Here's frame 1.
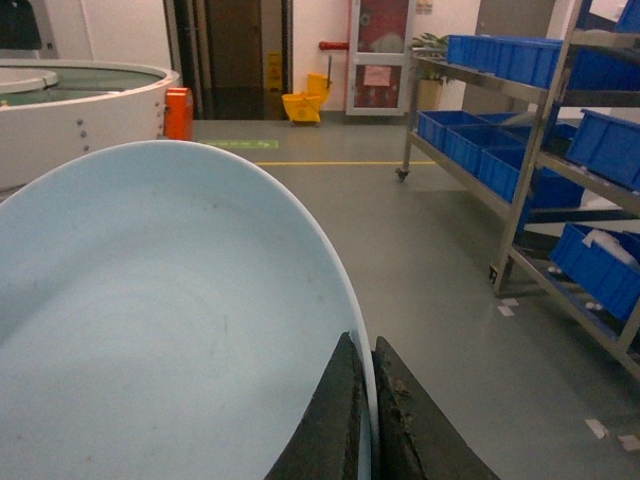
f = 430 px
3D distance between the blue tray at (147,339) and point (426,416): 93 mm
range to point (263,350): 115 mm
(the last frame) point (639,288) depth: 1343 mm
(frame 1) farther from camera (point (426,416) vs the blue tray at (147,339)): the blue tray at (147,339)
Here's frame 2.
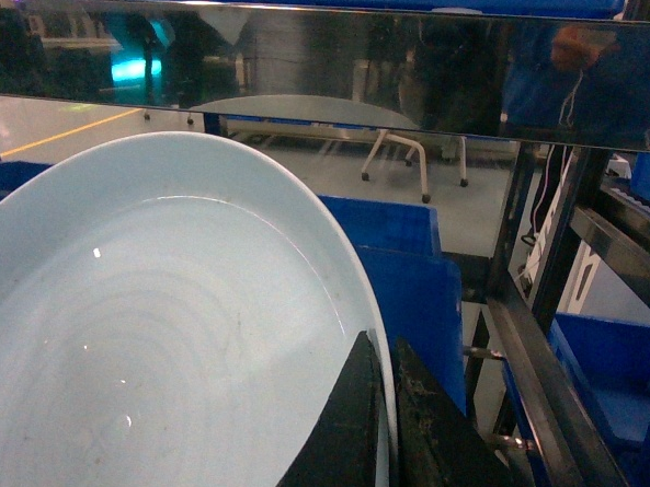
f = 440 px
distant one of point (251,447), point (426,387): point (251,447)
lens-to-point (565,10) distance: 182 mm
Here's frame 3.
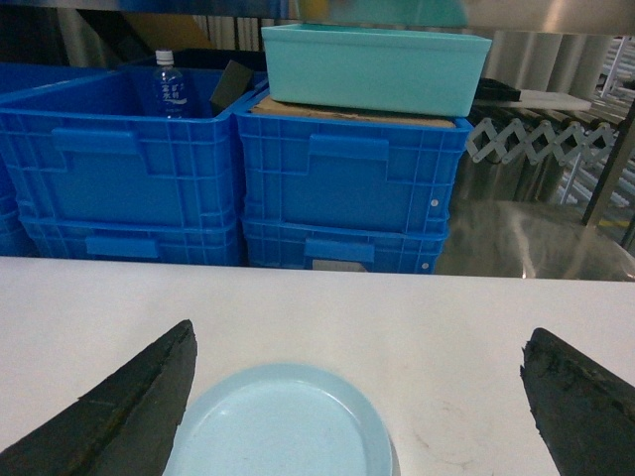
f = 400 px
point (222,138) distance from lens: 519 mm
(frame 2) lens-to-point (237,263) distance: 127 mm
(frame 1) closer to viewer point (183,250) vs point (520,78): point (183,250)
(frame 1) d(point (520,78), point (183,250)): 2058 mm
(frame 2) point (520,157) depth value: 861 mm
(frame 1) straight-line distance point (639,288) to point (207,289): 1616 mm
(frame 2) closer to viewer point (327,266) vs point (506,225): point (327,266)
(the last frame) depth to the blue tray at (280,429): 356 mm
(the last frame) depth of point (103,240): 574 mm
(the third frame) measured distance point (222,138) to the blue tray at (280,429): 359 mm
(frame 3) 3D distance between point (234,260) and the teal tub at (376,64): 356 mm
